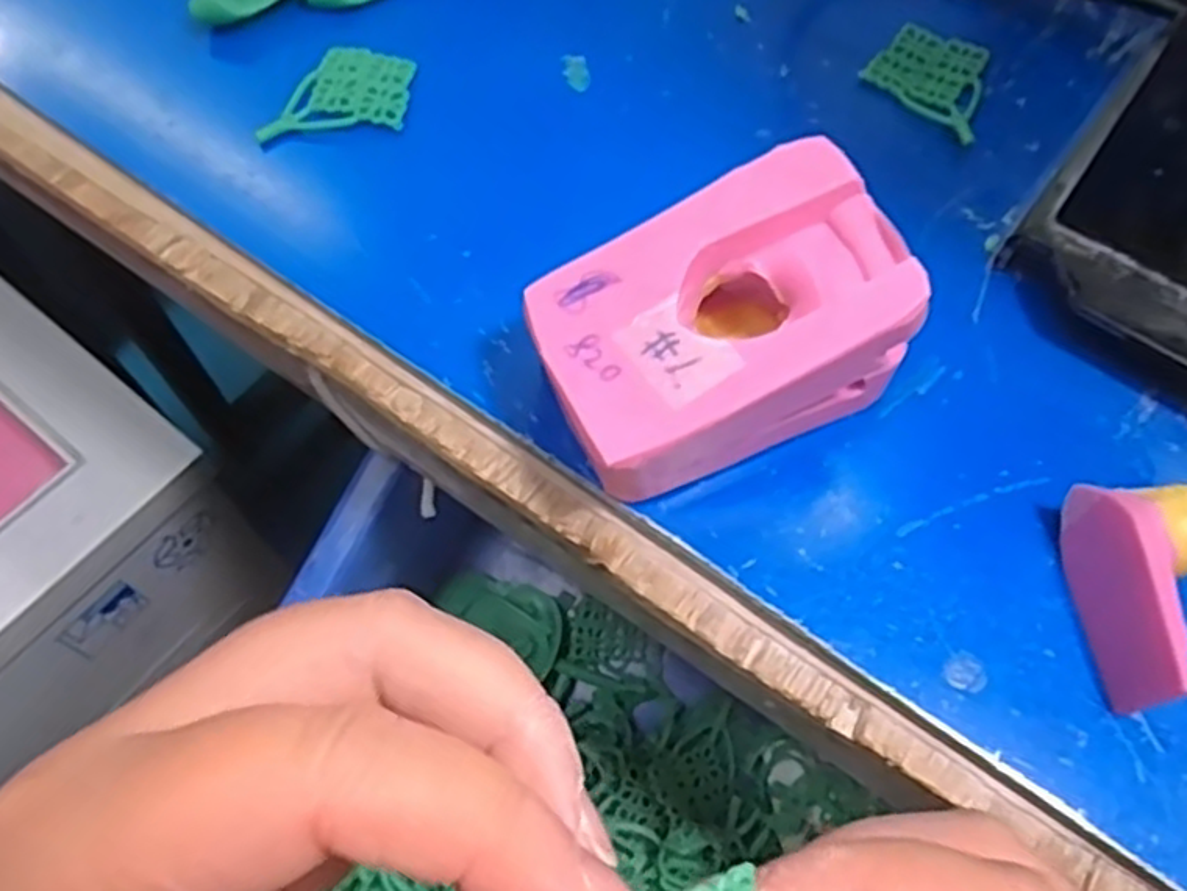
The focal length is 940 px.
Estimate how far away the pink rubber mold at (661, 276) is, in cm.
19.5
